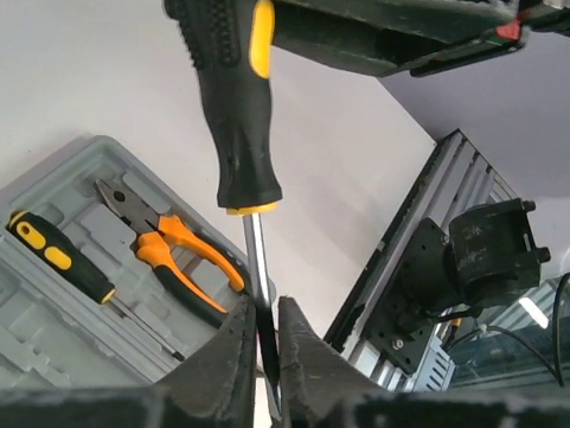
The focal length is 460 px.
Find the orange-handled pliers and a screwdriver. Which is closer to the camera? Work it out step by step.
Orange-handled pliers: pixel (158, 231), depth ≈ 37.0 cm
Screwdriver: pixel (34, 231), depth ≈ 31.3 cm
Compare the depths: 31.3 < 37.0
Answer: screwdriver
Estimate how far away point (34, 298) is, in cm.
31.1
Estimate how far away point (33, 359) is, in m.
0.29
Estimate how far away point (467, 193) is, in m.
0.65
